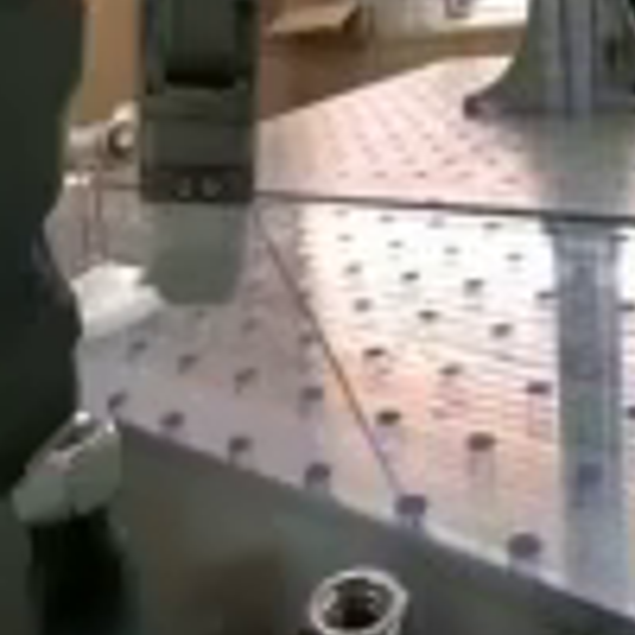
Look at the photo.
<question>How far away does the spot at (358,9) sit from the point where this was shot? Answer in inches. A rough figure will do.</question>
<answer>That's 121 inches.</answer>
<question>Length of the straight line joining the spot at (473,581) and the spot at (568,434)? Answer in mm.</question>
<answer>It comes to 56 millimetres.</answer>
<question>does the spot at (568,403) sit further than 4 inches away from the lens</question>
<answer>Yep.</answer>
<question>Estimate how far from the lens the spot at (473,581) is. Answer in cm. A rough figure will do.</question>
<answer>I'd estimate 14 centimetres.</answer>
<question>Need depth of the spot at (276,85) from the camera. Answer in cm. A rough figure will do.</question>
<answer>Roughly 339 centimetres from the viewpoint.</answer>
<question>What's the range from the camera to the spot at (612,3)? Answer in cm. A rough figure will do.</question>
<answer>48 centimetres from the camera.</answer>
